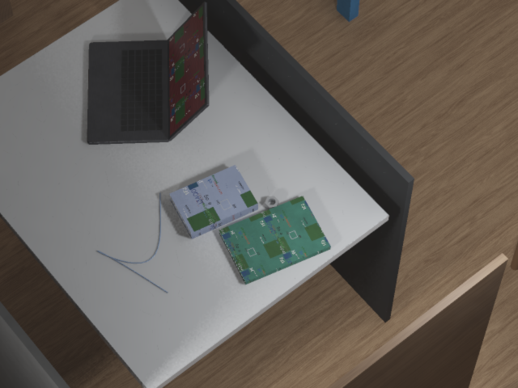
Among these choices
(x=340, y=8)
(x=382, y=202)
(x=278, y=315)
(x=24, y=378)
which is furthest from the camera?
(x=340, y=8)

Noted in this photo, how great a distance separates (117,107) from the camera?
4.18 metres

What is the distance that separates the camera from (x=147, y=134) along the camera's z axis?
4.14m

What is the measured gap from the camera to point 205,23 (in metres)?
4.11

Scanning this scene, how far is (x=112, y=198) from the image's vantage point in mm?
4057

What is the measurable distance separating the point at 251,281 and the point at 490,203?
122.2 cm

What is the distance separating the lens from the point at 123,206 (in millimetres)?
4045

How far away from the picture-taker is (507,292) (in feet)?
15.48

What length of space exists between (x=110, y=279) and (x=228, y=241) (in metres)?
0.32

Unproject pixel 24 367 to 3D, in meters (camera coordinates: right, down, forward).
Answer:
(-0.571, 0.423, 3.753)

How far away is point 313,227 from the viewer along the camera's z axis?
3.99 meters

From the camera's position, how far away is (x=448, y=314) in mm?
3618

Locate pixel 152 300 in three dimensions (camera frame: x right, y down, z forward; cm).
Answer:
(-27.0, 27.0, 391.1)

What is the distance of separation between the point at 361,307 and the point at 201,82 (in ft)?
3.36

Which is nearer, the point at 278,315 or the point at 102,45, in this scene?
the point at 102,45

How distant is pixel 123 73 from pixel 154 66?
8.7cm

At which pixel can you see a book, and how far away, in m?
[214,201], 4.015 m

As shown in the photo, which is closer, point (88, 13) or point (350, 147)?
point (350, 147)
